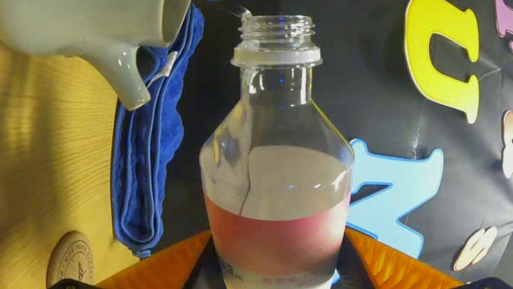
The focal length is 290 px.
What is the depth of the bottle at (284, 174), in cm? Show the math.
Physical size ~ 5.0 cm
Edges: (202, 174), (350, 174)
Size in the image = 350 - 202 = 148 px
Depth = focal length * physical size / size in the image = 290 * 5.0 / 148 = 9.8 cm
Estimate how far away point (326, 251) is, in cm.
9.7
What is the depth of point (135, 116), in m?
0.27
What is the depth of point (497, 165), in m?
0.75
